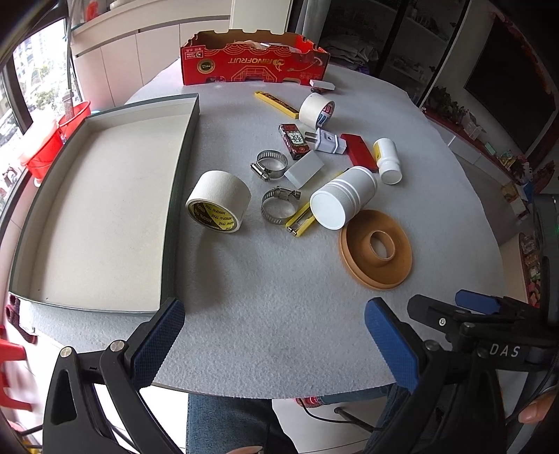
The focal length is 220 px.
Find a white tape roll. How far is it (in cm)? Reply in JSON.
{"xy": [220, 201], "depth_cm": 14.8}
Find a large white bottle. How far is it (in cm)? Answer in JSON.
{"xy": [344, 196], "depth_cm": 16.8}
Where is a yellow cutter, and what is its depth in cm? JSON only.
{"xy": [276, 103], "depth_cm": 29.5}
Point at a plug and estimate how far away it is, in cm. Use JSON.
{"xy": [327, 140], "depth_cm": 24.6}
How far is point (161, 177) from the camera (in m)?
0.20
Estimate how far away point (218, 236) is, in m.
0.18
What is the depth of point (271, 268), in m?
0.18
